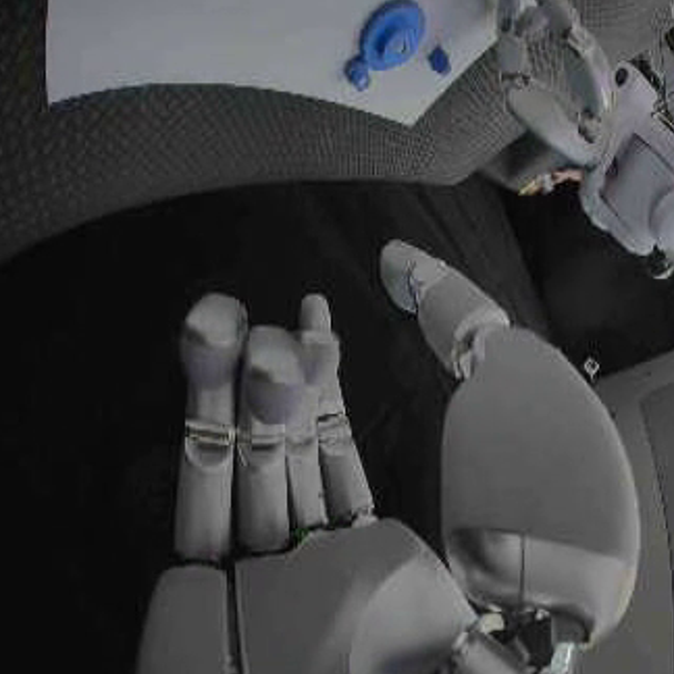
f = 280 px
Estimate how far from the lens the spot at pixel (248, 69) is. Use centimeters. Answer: 17.2
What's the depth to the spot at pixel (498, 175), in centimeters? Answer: 124.9
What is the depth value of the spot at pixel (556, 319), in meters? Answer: 2.415
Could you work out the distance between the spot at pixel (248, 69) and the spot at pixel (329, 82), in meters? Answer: 0.081
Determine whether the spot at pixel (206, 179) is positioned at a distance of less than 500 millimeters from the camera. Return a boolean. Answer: True
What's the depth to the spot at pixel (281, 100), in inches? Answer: 8.6
